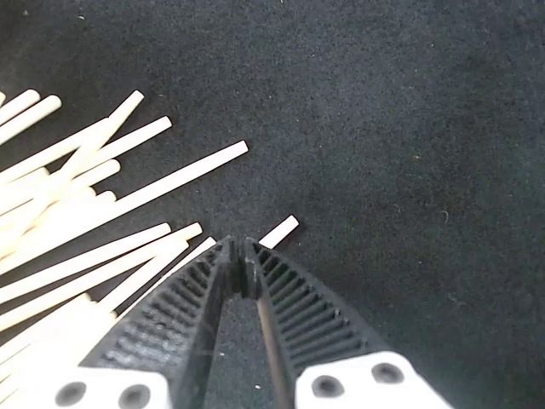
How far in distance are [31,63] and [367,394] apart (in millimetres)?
186

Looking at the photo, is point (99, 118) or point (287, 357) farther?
point (99, 118)

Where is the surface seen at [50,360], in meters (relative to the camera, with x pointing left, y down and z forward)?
(0.085, 0.063, 0.152)

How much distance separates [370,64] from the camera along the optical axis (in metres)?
0.158

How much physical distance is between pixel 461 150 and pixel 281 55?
0.082m

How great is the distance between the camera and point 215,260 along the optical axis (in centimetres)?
11.7

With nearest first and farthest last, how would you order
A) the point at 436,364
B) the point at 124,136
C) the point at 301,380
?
the point at 301,380 < the point at 436,364 < the point at 124,136

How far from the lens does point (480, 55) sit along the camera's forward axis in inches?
6.06

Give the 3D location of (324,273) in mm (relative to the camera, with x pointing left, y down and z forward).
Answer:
(-22, 29, 149)

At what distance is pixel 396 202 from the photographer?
0.492 feet

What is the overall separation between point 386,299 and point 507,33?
0.379 feet

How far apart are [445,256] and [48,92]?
17.8 cm

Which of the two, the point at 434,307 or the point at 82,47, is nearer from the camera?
the point at 434,307

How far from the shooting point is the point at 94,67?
0.169 m

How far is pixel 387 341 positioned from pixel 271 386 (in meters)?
0.047

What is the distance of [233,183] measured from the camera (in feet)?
0.514

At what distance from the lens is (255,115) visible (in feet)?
0.524

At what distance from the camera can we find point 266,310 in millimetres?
100

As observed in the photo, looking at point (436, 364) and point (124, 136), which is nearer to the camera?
point (436, 364)

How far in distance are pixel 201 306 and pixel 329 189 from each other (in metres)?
0.076

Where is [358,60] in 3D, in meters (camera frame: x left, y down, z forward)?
(-0.037, -0.057, 0.159)

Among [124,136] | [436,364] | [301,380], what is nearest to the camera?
[301,380]

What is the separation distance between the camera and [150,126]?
0.163 metres
